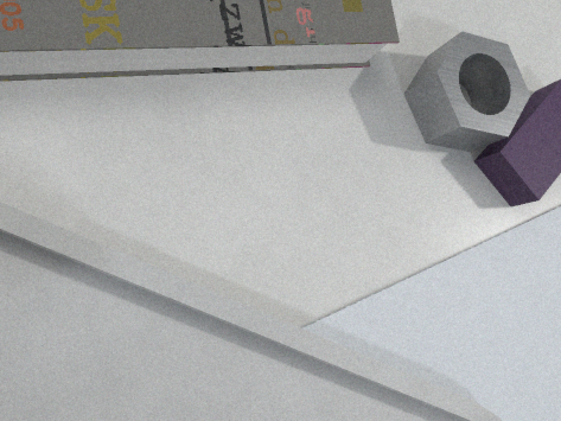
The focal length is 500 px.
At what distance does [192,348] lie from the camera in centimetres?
15.9

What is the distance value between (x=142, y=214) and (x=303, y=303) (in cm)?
6.6

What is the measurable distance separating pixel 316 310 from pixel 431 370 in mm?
53

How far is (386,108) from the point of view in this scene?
21.1cm

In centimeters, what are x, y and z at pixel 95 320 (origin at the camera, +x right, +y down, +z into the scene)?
(-5.7, 3.4, 14.9)

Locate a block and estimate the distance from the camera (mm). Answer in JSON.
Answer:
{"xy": [537, 144], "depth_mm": 219}

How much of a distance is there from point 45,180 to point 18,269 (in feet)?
0.099

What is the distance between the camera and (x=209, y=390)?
15.8cm

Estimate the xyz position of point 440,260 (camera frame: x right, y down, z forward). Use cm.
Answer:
(6.4, 2.1, 20.8)

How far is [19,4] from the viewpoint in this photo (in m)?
0.143

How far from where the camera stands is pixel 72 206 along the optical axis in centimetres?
15.7

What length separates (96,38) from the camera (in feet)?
0.492

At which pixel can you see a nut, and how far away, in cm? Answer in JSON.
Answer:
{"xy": [483, 87], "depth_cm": 22.1}

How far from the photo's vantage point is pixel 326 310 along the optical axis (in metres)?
0.185

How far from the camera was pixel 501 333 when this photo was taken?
211 millimetres
